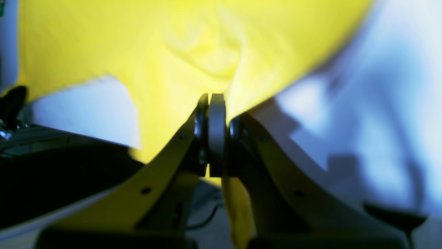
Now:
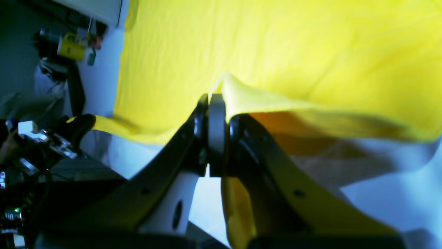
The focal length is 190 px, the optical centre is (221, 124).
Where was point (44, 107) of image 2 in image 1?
out of view
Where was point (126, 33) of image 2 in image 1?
out of view
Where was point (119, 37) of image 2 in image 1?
out of view
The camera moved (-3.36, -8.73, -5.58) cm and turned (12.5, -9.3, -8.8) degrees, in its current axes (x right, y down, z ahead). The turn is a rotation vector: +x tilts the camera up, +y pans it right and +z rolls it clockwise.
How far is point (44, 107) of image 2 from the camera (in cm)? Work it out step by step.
Match in image 1: out of view, so can't triangulate
Estimated depth: about 146.7 cm
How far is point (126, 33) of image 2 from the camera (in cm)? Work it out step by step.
Match in image 1: out of view, so can't triangulate
Estimated depth: about 60.0 cm
